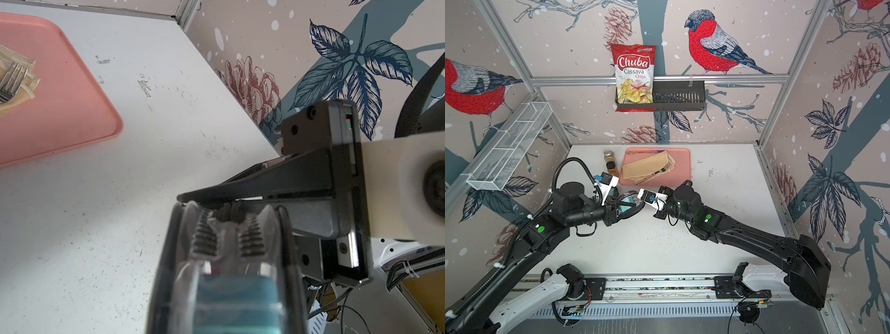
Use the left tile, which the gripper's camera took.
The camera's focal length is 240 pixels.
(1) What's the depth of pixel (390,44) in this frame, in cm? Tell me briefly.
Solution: Relative to the camera, pixel (390,44) sits at a depth of 56.9 centimeters.
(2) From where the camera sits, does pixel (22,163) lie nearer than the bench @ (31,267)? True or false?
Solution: False
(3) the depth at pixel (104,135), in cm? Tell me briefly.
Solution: From where the picture was taken, pixel (104,135) is about 43.7 centimeters away.
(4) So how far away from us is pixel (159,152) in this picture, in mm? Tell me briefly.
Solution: From the lens, pixel (159,152) is about 489 millimeters away.
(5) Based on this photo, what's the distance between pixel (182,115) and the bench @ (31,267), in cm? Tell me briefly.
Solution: The distance separating pixel (182,115) and the bench @ (31,267) is roughly 39.7 centimeters.
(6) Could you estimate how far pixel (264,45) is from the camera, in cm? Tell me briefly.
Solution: The z-distance from the camera to pixel (264,45) is 74.1 centimeters.
